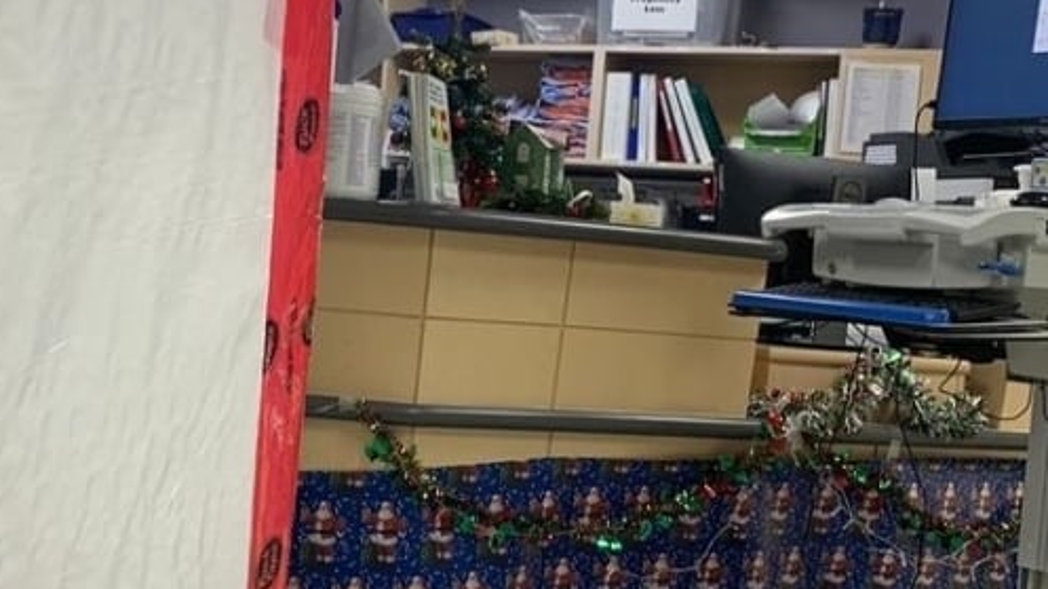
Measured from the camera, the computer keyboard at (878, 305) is 3.9 m away.
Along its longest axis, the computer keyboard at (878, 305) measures 0.5 m.
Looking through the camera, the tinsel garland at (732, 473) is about 4.5 m away.
